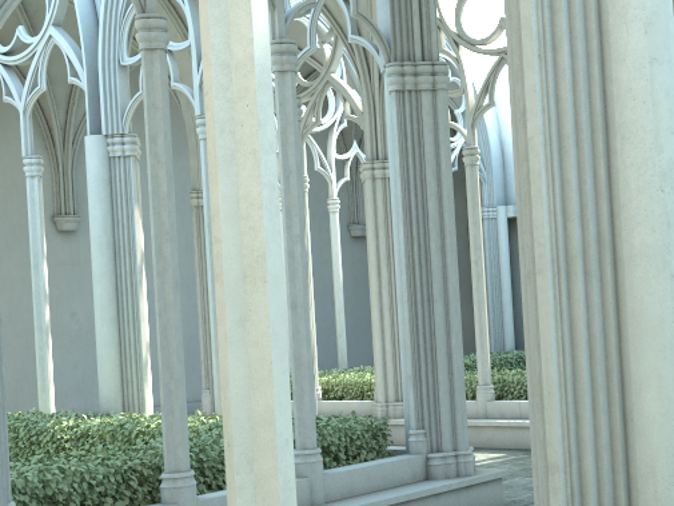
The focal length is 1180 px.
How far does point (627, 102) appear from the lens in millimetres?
3991

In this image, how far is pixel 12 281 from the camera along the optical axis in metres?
22.0

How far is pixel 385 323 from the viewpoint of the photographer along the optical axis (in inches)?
669

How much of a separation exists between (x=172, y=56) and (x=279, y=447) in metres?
10.7

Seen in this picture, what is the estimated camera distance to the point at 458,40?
53.5 feet

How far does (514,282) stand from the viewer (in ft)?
85.6

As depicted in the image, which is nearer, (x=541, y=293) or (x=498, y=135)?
(x=541, y=293)

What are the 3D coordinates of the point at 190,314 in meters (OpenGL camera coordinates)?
(-3.01, -1.28, -24.83)

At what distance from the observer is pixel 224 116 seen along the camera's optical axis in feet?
9.81

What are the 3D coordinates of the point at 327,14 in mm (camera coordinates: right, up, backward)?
(-119, 3442, -17317)

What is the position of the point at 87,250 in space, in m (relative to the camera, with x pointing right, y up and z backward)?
(-4.73, 0.04, -23.19)

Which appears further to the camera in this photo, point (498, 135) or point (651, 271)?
point (498, 135)

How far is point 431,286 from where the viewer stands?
10524mm

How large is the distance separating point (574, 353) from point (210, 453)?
5665 mm

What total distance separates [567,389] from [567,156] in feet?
2.60

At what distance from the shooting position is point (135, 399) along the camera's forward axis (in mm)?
13642

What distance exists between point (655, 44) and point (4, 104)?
64.5 ft

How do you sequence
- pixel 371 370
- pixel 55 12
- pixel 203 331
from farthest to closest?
pixel 371 370 → pixel 203 331 → pixel 55 12

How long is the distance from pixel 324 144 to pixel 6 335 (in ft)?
30.6

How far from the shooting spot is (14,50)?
15410 mm

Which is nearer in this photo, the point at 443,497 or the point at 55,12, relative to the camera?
the point at 443,497

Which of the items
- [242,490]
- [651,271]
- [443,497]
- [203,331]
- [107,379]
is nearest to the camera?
[242,490]

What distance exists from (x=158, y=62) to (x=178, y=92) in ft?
37.3
